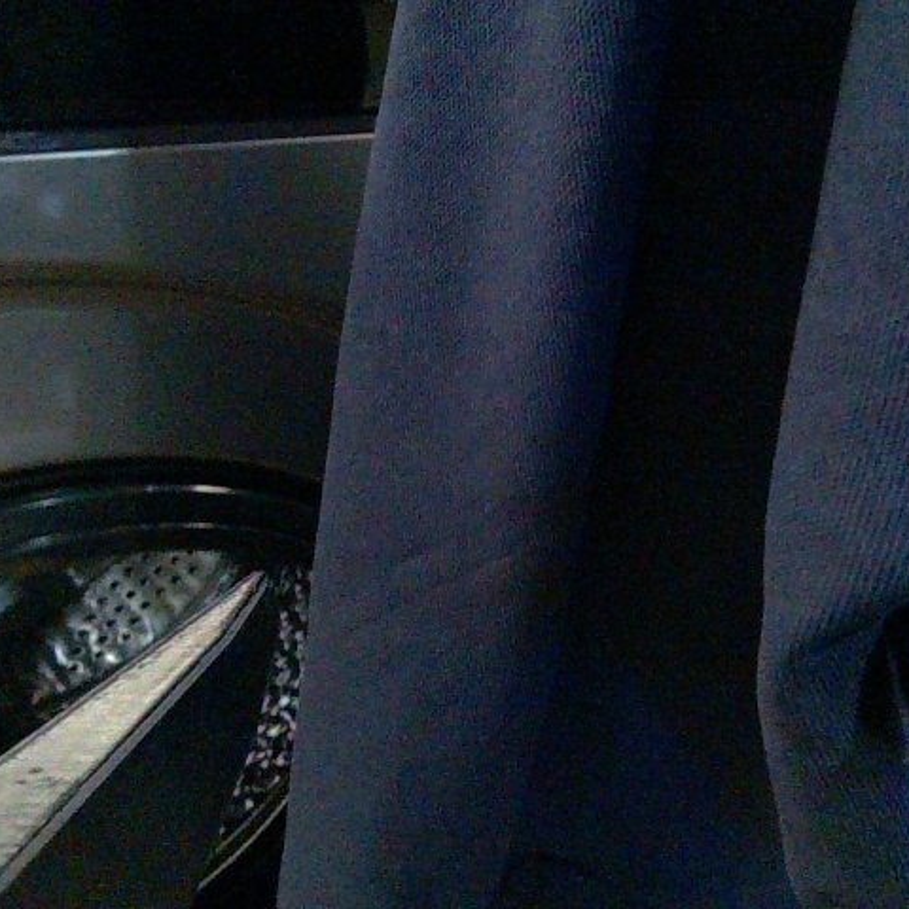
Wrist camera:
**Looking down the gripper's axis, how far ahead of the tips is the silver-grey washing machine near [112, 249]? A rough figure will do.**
About 16 cm.

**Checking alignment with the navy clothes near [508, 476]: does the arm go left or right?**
Left.

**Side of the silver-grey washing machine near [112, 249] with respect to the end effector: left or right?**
Left.

